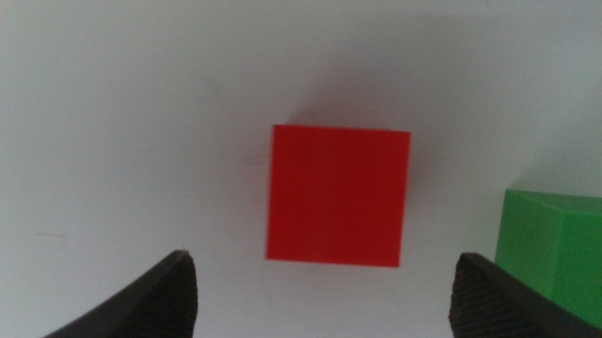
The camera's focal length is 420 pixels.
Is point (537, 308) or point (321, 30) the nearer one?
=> point (537, 308)
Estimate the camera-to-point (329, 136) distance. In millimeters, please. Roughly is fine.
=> around 155 millimetres
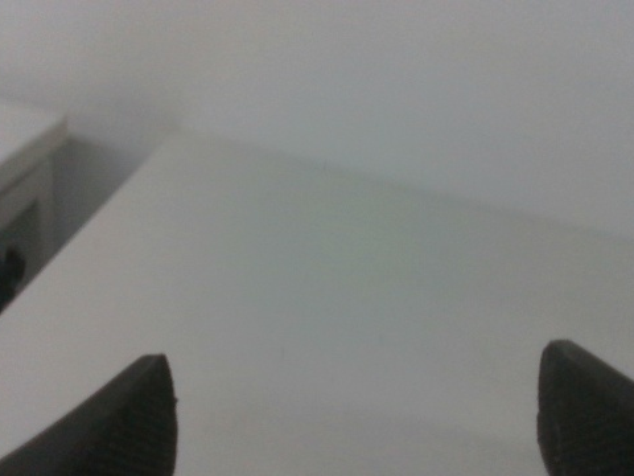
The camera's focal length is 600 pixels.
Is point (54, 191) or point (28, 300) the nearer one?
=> point (28, 300)
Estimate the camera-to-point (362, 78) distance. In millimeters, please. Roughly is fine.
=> around 585 millimetres
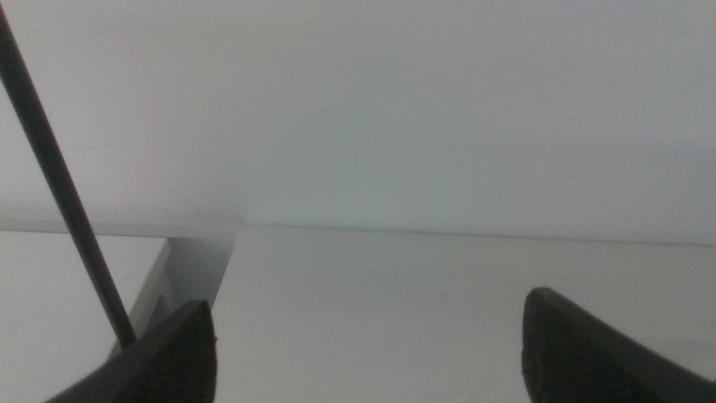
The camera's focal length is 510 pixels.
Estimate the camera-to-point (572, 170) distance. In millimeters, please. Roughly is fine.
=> around 649 millimetres
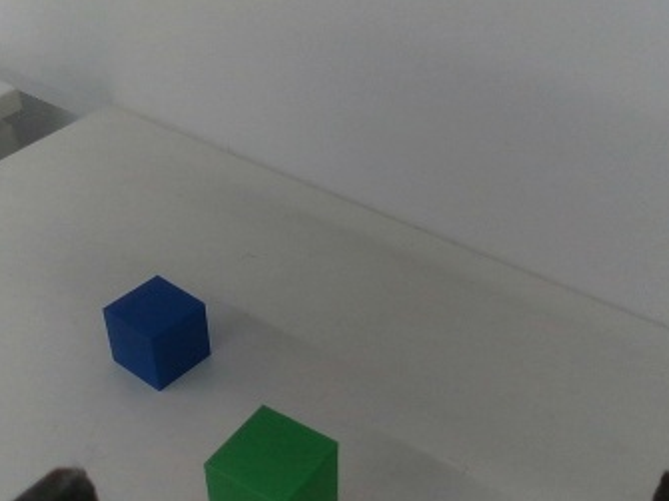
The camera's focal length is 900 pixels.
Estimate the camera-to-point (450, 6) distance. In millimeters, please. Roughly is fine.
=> around 655 millimetres
